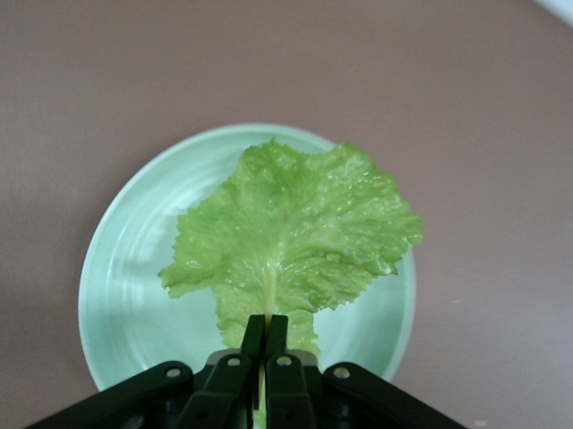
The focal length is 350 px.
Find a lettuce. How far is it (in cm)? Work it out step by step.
Position in the image: (299, 230)
Endpoints: (217, 316), (370, 160)
Apparent size = sqrt((370 - 217)^2 + (316 - 160)^2) = 219 px
Physical size: about 10.2 cm
Distance = focal length * physical size / apparent size = 350 * 10.2 / 219 = 16.3 cm
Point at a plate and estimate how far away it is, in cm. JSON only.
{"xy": [134, 328], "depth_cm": 18.7}
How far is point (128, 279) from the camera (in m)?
0.186
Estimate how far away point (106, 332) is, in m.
0.176
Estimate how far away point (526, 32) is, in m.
0.314
